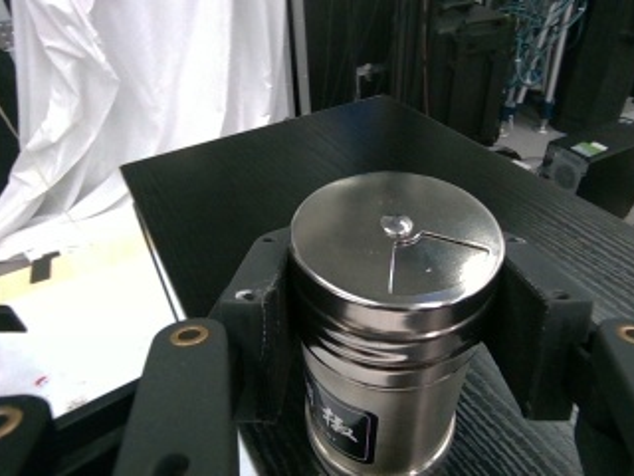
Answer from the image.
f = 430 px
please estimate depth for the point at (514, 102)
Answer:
2.098 metres
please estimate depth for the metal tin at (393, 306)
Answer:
0.057 metres
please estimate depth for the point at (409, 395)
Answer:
0.069 metres
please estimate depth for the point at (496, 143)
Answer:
2.113 metres
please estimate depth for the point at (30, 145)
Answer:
1.518 metres
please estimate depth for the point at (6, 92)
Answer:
1.483 metres
